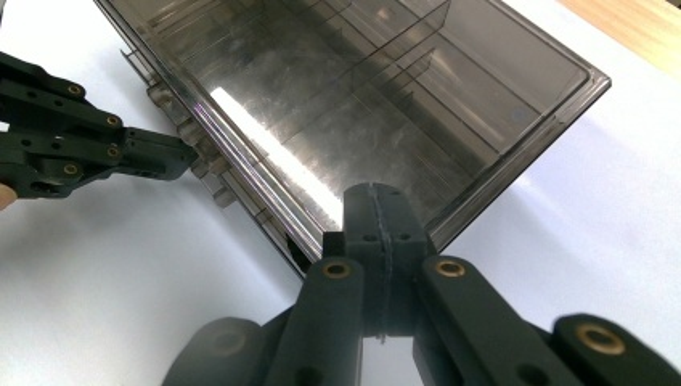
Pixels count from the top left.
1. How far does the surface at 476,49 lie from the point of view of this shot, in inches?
7.0 in or so.
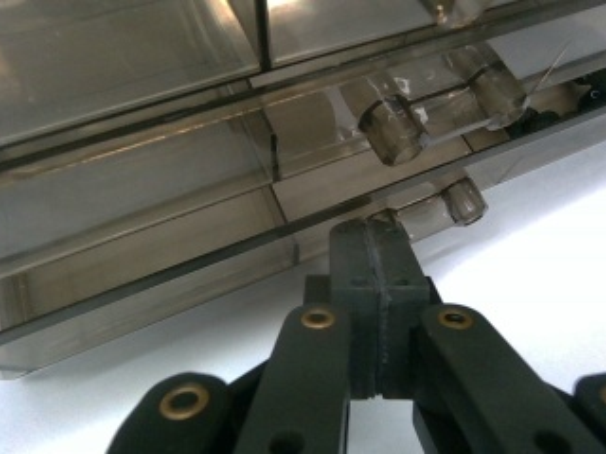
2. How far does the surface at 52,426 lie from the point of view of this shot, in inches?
4.3 in or so.
